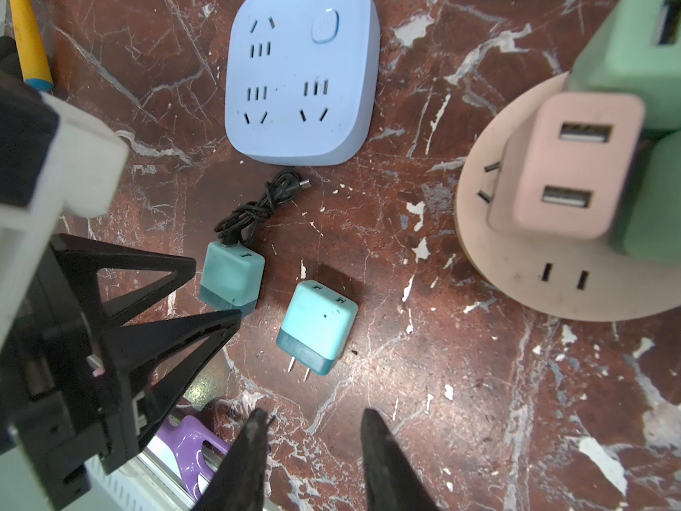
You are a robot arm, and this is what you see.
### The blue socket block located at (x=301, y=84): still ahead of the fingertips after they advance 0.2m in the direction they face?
No

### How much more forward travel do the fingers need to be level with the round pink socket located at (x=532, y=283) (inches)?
2in

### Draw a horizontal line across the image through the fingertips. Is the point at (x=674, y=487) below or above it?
Below

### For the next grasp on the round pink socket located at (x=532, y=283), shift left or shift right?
Right

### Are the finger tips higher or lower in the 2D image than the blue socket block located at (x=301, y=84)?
Lower

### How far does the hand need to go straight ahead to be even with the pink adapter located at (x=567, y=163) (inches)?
1in

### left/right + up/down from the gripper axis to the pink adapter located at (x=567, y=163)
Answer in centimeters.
Right 8cm, up 7cm

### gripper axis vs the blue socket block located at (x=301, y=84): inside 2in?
No

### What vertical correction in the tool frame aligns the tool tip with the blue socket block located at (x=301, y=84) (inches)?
Up 4in

